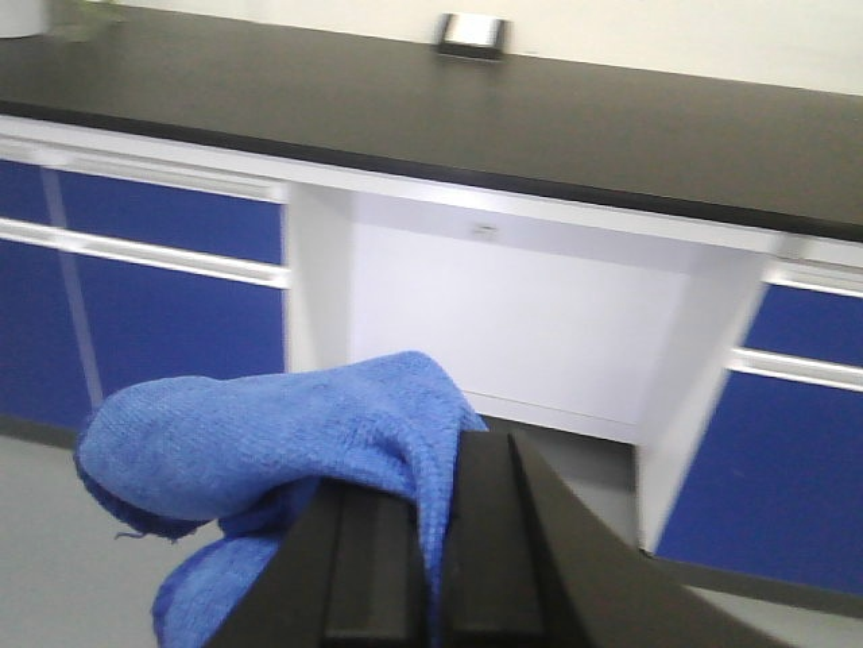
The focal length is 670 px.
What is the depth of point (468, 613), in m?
0.075
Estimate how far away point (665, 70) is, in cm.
145.2
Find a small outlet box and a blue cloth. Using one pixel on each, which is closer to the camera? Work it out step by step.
Small outlet box: at (472, 33), depth: about 144.6 cm
Blue cloth: at (271, 438), depth: about 11.1 cm
Depths: 11.1 < 144.6
Answer: blue cloth
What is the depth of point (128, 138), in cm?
96.8
